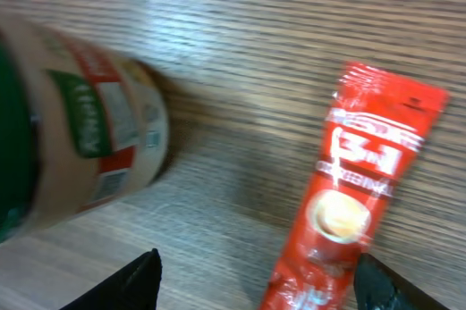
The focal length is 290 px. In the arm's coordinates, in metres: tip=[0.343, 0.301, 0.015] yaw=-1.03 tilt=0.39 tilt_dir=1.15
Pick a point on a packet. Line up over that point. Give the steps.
Packet: pixel (386, 108)
Where the gripper would land: (272, 236)
Offset right in the picture ≈ 0.040 m
Offset up in the picture ≈ 0.052 m
Picture right, in the arm's axes = (cos(yaw), sin(yaw)) = (cos(-1.03), sin(-1.03)) = (0.515, -0.857)
Picture up, in the arm's axes = (-sin(yaw), cos(yaw)) = (0.857, 0.515)
Move = offset right × picture right + offset up × picture up = 0.040 × (0.515, -0.857) + 0.052 × (0.857, 0.515) = (0.065, -0.007) m
Target = tip + move = (0.343, 0.301) + (0.065, -0.007) = (0.408, 0.294) m
Distance to move = √(0.065² + (-0.007)²) = 0.065 m
Already lined up (within 0.02 m)? 0.065 ≥ 0.02, so no
